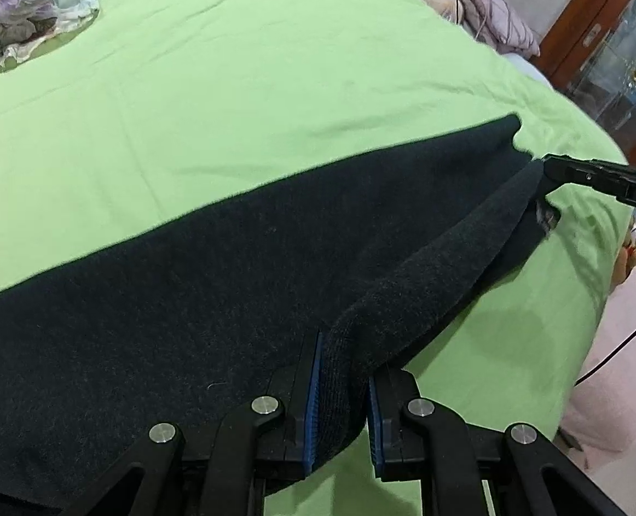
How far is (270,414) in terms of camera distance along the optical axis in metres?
0.07

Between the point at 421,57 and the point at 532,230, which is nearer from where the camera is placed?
the point at 532,230

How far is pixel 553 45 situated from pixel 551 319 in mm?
1795

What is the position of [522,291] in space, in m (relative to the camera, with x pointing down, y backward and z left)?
(0.024, -0.204, -0.143)

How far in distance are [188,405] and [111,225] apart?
11.0cm

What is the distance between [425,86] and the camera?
0.30 meters

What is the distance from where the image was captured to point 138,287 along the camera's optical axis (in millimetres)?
129

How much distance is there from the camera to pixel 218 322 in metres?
0.13

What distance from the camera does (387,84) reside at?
0.926 feet

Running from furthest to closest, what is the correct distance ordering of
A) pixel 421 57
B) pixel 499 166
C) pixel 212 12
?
pixel 421 57 → pixel 212 12 → pixel 499 166

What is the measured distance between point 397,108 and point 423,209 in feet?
0.42

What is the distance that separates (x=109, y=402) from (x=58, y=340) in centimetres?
3.5

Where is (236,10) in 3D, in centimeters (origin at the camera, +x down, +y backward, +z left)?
(-27.0, -28.9, 9.4)

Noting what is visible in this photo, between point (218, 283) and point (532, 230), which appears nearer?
point (218, 283)

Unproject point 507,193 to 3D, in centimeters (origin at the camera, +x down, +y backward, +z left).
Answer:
(-4.2, -19.3, -12.3)

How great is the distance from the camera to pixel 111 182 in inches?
6.84

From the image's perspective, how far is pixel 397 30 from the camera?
0.37 m

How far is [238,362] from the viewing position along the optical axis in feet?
0.42

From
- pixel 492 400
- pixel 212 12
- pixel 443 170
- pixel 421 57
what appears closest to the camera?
pixel 492 400

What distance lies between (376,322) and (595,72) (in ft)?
7.45

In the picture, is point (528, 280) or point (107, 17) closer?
point (528, 280)

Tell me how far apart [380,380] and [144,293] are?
0.10m

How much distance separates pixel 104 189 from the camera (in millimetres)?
170
